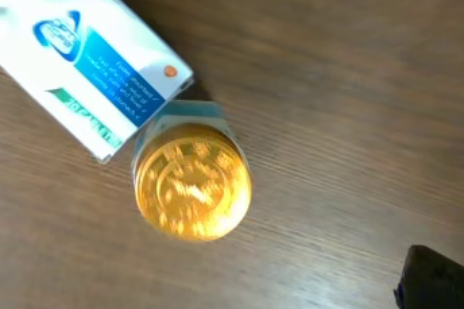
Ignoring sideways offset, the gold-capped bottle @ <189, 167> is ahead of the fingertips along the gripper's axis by 5 centimetres.
